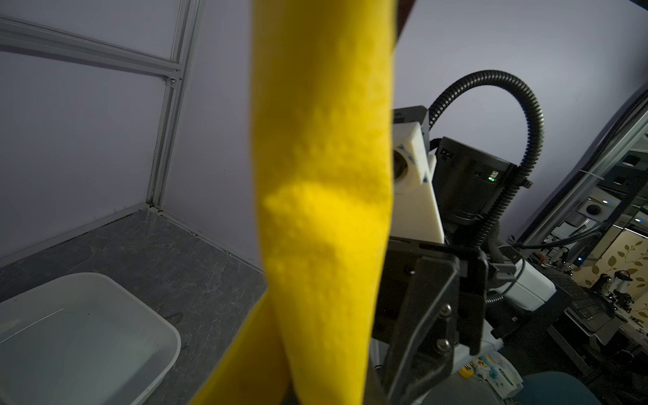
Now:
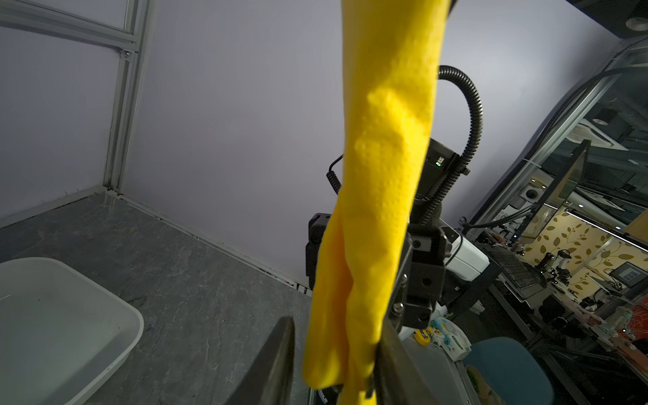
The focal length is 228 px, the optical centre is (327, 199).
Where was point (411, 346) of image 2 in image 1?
[453, 378]
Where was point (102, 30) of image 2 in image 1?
[152, 61]
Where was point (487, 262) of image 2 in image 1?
[553, 289]
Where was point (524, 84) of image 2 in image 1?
[578, 89]
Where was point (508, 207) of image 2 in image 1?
[564, 224]
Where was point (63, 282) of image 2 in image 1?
[109, 297]
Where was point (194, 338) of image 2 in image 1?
hidden
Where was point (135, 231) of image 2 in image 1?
[173, 247]
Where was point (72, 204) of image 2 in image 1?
[119, 220]
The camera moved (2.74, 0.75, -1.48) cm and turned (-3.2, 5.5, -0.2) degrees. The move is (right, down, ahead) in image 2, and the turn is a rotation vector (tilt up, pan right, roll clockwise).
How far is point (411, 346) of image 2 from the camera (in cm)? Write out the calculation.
Match in image 1: (453, 378)
Lens distortion: small, but non-square pixels can throw off triangulation
Depth ≈ 76.7 cm
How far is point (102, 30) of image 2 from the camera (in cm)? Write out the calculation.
Match in image 1: (152, 61)
Lens distortion: small, but non-square pixels can throw off triangulation
Depth ≈ 47.8 cm
